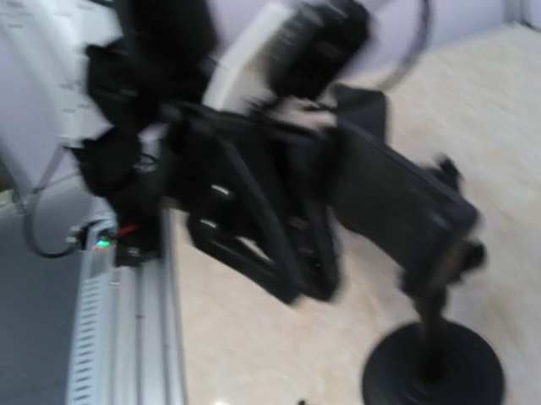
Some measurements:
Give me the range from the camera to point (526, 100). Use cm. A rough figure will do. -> 54
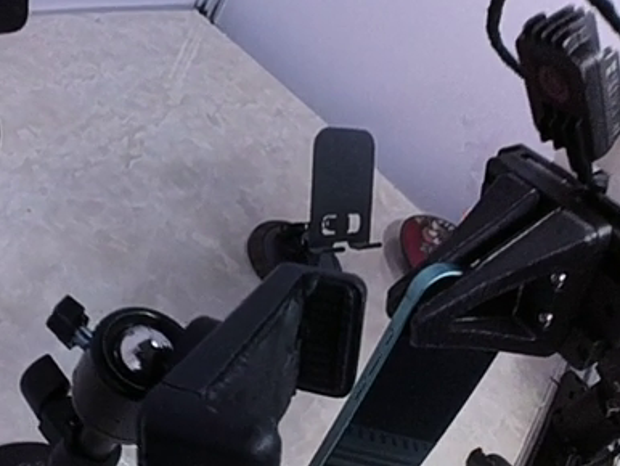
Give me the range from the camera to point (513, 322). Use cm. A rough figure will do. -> 23
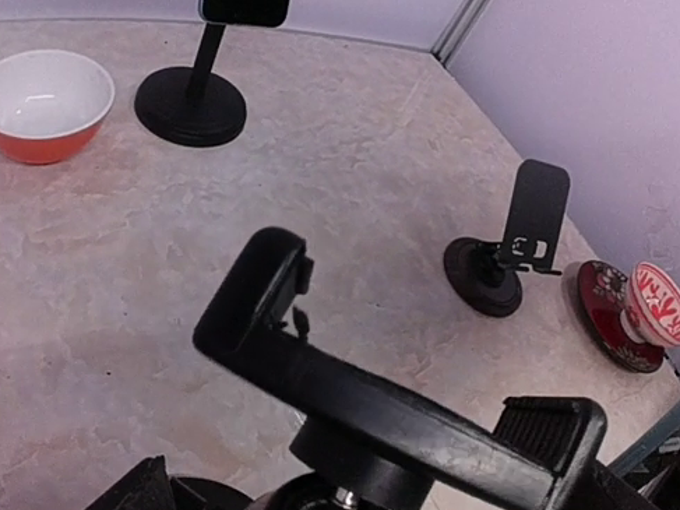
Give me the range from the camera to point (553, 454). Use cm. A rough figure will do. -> 8
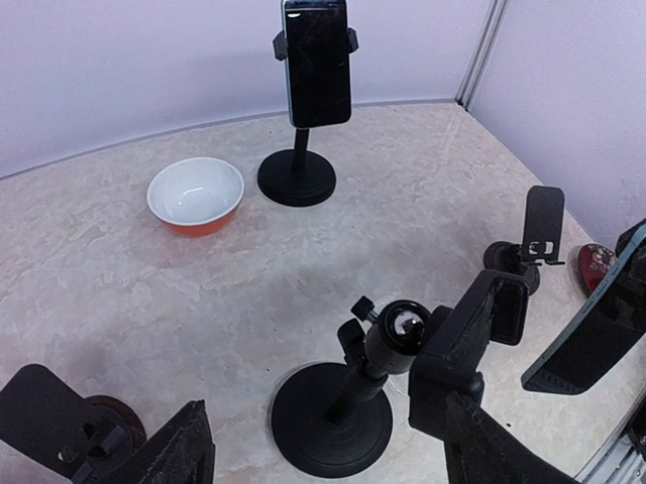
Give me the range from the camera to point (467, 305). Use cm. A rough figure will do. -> 13
